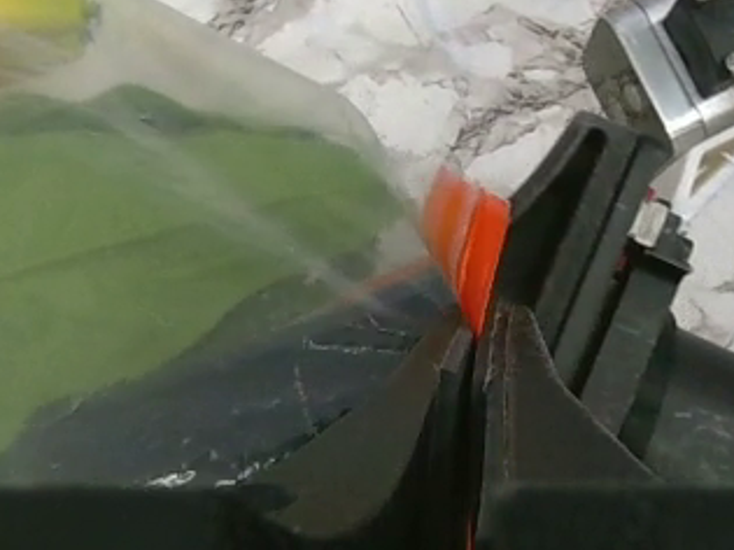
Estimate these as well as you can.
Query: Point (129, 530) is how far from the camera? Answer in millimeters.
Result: 35 millimeters
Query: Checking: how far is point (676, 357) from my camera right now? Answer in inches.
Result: 7.5 inches
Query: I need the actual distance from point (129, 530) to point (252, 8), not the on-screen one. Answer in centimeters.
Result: 34.8 centimeters
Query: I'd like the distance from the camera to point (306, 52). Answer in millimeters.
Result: 367 millimeters
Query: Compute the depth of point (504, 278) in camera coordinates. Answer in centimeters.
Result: 17.0 centimeters
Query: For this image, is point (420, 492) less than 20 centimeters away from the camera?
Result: Yes
